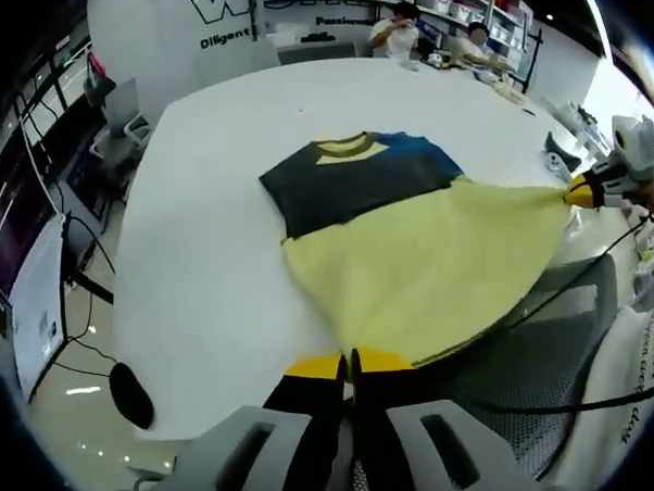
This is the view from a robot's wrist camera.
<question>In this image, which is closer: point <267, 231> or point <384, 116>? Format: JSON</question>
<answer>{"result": "point <267, 231>"}</answer>
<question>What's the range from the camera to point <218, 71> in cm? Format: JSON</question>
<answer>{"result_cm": 82.1}</answer>
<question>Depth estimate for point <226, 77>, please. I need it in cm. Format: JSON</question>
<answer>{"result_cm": 86.3}</answer>
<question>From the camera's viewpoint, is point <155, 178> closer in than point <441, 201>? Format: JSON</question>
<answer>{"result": false}</answer>
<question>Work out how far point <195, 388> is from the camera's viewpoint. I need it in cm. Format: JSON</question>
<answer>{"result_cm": 20.6}</answer>
